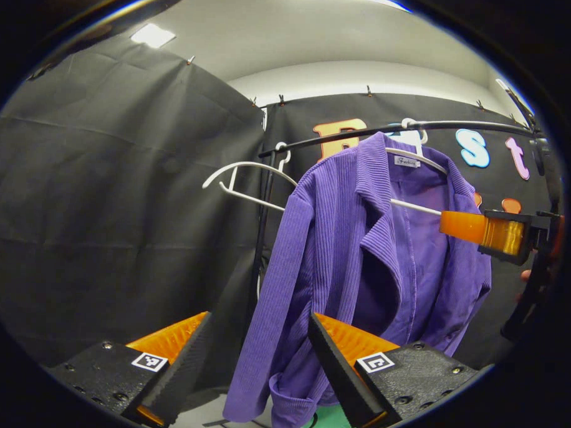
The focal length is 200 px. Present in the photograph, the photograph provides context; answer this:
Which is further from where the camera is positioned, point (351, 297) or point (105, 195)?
point (105, 195)

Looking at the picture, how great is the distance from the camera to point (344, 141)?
32.64 inches

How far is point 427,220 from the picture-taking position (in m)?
0.267

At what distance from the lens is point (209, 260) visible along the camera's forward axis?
0.724m

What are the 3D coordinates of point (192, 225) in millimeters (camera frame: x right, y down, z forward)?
(-337, 48, 671)

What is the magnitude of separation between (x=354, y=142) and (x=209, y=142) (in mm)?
630

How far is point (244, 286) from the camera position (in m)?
0.885

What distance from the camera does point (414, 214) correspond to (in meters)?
0.271

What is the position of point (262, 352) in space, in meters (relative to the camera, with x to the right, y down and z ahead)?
(-0.023, 0.191, 0.185)

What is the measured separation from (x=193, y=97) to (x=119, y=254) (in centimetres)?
75.7

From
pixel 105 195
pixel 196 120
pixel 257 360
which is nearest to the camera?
pixel 257 360

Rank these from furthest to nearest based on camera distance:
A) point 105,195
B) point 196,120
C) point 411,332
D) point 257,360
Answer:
1. point 196,120
2. point 105,195
3. point 411,332
4. point 257,360

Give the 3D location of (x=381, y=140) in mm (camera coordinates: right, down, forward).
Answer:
(129, -111, 227)

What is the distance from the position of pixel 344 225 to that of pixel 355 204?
29 mm

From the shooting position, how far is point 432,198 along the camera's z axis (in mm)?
273

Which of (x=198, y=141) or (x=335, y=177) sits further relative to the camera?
(x=198, y=141)

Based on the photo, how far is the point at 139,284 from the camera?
46.9 centimetres

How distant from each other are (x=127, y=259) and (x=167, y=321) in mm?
302

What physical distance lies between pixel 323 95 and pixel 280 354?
1.262 meters

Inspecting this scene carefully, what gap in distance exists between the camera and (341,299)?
19.2 cm

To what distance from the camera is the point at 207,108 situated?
72.6 centimetres

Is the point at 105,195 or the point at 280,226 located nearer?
the point at 280,226

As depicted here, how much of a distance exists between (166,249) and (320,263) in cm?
56.9
